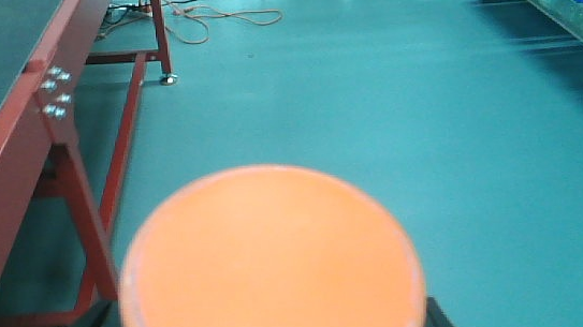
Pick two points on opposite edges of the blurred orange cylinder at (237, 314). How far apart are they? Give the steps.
Real span: about 4.8 cm
Edge pixels: (120, 314), (424, 314)
Span in the image = 424 - 120 = 304 px
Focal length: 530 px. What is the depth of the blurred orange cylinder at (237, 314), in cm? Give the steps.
Distance = focal length * real span / span in the image = 530 * 4.8 / 304 = 8.4 cm
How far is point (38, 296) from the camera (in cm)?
145.3
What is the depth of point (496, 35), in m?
2.44
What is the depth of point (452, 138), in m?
1.88
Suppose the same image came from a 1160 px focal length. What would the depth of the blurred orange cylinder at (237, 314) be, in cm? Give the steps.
Distance = focal length * real span / span in the image = 1160 * 4.8 / 304 = 18.3 cm
